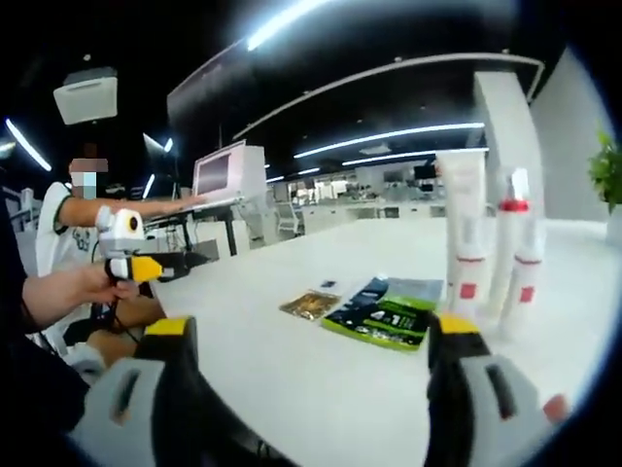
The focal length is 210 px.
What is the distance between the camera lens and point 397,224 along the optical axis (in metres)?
0.916

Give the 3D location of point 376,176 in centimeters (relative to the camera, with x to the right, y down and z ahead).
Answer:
(176.2, -144.7, 510.6)

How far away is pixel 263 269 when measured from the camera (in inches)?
18.12

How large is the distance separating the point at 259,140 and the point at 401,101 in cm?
338.9

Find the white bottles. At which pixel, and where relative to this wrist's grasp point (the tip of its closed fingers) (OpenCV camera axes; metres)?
[465, 251], offset (0.114, -0.039, 0.003)

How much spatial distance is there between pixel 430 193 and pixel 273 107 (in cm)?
401.3

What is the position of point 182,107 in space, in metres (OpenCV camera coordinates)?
(-0.649, -0.627, 0.745)

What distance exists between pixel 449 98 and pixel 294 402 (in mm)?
4092

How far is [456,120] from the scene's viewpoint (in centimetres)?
300.5

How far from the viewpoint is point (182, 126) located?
0.796 meters

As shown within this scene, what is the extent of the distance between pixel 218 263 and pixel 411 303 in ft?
1.678

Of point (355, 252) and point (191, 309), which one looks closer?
point (191, 309)

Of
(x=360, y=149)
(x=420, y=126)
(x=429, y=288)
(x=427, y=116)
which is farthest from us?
(x=360, y=149)

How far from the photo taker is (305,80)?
8.031 ft

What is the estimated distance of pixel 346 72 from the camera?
87.44 inches

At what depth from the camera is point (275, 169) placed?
5.630m

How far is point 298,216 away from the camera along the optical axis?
3553 millimetres

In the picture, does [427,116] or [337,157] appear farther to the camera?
[337,157]
